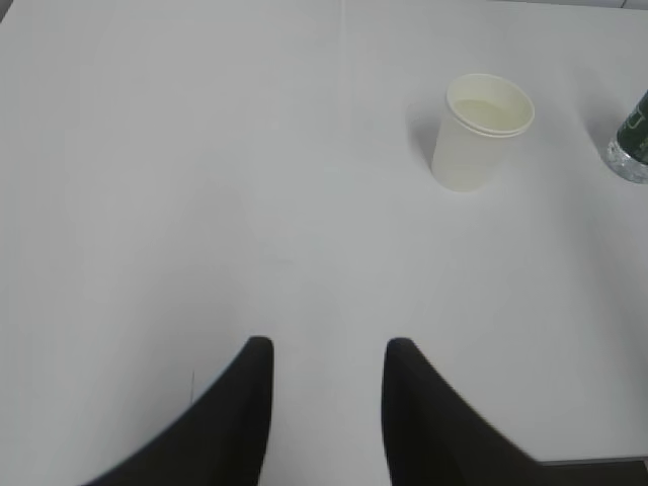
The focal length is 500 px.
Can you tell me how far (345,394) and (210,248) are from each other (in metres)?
0.15

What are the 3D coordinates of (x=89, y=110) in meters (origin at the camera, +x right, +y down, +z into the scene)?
(-0.224, -0.110, 0.479)

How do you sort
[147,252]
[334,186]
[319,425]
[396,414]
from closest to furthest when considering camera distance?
[396,414] → [319,425] → [147,252] → [334,186]

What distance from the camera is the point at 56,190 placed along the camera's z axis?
41.9cm

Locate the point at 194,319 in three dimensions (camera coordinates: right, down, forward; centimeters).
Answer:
(-9.4, 6.8, 36.1)

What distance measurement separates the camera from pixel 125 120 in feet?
1.56

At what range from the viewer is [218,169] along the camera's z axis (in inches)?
17.69

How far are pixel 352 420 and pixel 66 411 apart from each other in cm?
18.2

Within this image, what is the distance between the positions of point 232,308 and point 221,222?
0.08 m

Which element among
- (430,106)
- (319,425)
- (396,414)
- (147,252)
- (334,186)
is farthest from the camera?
(430,106)

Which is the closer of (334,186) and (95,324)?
(95,324)

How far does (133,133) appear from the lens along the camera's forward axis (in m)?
0.47

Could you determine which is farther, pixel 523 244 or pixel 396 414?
pixel 523 244

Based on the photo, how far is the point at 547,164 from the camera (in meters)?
0.49

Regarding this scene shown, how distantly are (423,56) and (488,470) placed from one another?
570 millimetres

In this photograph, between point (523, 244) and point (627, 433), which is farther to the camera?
point (523, 244)

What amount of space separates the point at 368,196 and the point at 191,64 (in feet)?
0.82

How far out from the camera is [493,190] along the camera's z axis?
0.47 m

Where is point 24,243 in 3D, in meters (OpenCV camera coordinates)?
(-0.230, 0.014, 0.386)

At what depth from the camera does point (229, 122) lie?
0.49 m

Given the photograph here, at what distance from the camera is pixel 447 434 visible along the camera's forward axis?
3.23 inches

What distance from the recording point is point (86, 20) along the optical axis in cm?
56.5

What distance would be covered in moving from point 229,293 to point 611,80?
1.668 ft
